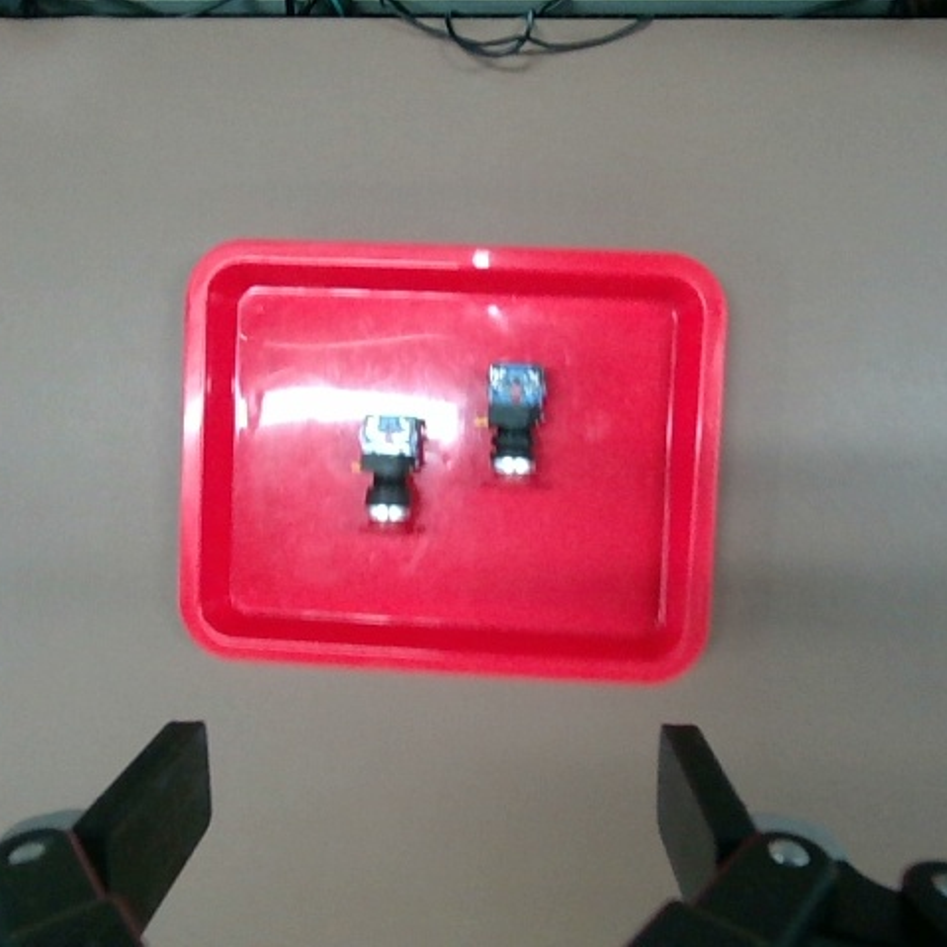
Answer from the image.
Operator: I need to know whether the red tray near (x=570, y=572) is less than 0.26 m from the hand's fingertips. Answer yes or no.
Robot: No
